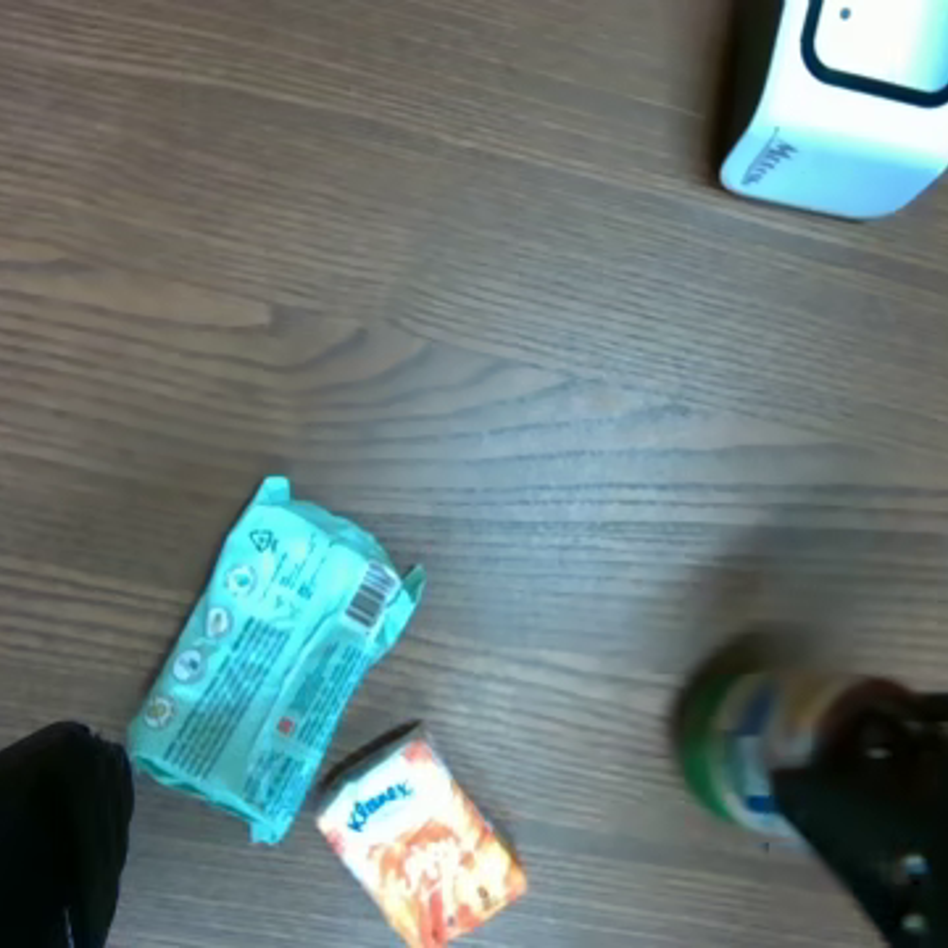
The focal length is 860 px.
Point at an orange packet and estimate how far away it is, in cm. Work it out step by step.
Location: (406, 830)
Edge pixels: (363, 886), (473, 805)
Size in pixels = √((473 − 363)² + (886 − 805)²) = 137 px
True size ≈ 5.2 cm
Depth = focal length × true size / size in pixels = 860 × 5.2 / 137 = 32.6 cm
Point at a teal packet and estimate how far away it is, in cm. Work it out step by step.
Location: (309, 601)
Edge pixels: (194, 793), (350, 521)
Size in pixels = √((350 − 194)² + (793 − 521)²) = 314 px
True size ≈ 11.6 cm
Depth = focal length × true size / size in pixels = 860 × 11.6 / 314 = 31.8 cm
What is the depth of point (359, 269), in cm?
36.4
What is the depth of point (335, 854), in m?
0.350
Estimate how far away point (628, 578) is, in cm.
37.6
